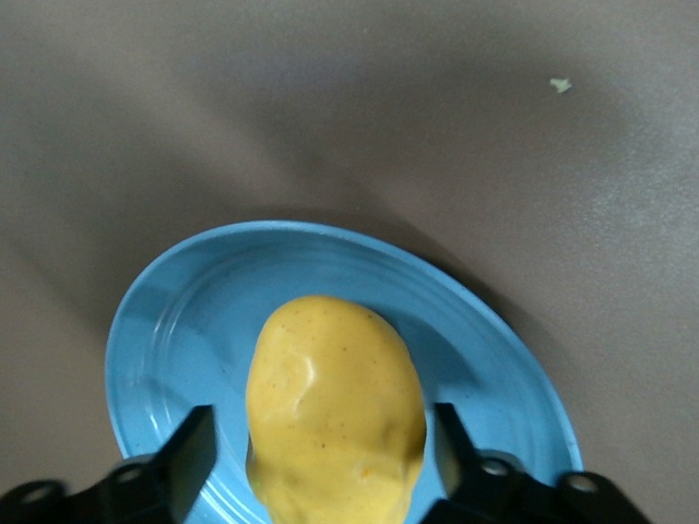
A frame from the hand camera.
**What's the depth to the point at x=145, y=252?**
roughly 19.2 centimetres

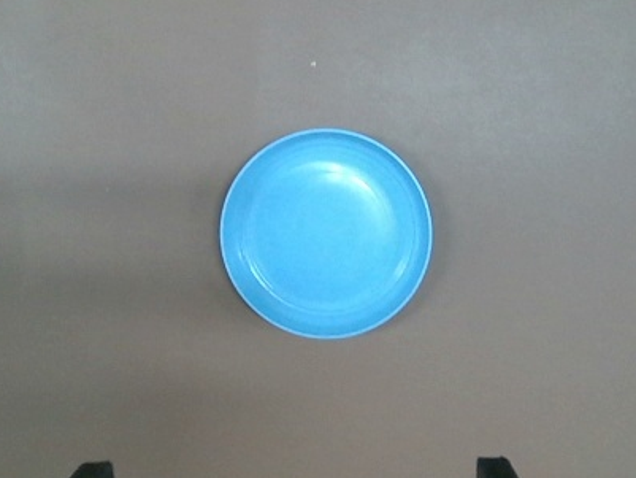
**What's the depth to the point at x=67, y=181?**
roughly 60.2 centimetres

